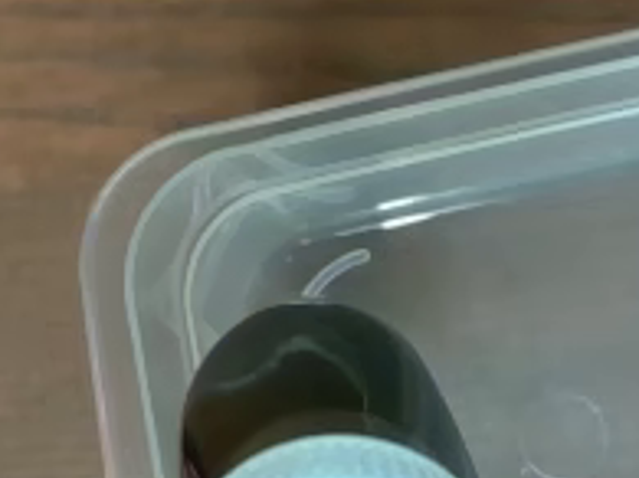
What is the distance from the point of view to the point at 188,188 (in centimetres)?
16.4

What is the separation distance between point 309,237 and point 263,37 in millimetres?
50

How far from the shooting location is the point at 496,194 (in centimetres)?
25.1

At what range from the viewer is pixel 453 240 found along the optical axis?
250 millimetres

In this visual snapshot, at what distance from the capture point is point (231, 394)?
13.2cm

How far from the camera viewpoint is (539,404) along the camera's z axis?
0.246 m

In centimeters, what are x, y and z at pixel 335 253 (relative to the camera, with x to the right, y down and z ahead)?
(0.4, 0.3, 25.2)

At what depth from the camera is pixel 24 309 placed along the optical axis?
0.256 meters

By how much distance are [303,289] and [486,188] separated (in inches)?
1.94

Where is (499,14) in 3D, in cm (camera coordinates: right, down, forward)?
(4.4, -5.4, 25.5)

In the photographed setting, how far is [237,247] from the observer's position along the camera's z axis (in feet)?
0.824

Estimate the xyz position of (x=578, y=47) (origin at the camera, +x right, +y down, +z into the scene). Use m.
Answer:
(0.062, -0.046, 0.253)

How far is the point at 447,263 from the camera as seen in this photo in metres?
0.250

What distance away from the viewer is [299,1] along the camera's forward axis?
25.8 cm
